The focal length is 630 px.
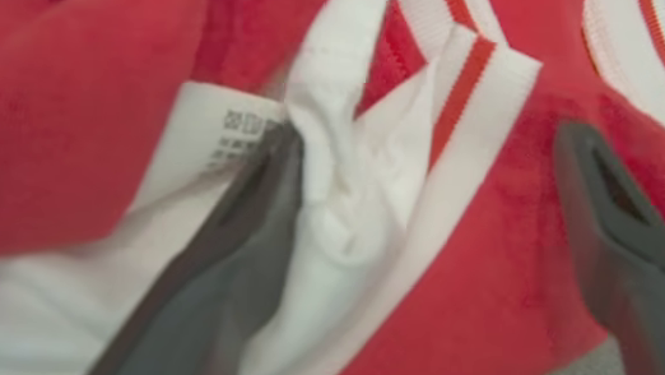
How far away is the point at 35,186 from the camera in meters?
0.09

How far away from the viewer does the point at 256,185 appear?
8.7cm

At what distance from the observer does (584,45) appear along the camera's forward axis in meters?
0.13

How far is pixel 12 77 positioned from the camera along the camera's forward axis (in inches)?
3.13

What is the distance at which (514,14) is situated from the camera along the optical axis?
0.12m

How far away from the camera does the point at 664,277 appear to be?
2.81 inches

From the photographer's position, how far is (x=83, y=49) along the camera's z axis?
0.08 meters

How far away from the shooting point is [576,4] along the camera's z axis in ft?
0.42

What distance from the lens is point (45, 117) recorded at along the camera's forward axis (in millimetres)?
83
